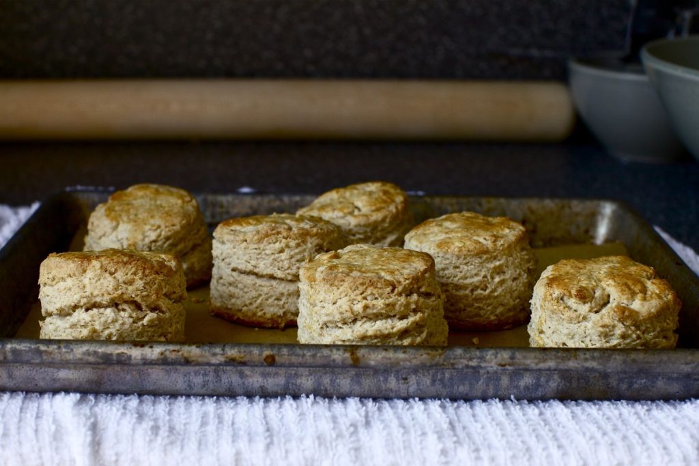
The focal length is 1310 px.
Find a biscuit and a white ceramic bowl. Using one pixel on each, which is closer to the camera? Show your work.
Biscuit: pixel (603, 306), depth: about 61.7 cm
White ceramic bowl: pixel (622, 111), depth: about 90.1 cm
Depths: 61.7 < 90.1
Answer: biscuit
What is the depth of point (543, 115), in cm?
95.3
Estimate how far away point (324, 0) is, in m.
0.97
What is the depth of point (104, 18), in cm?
96.9
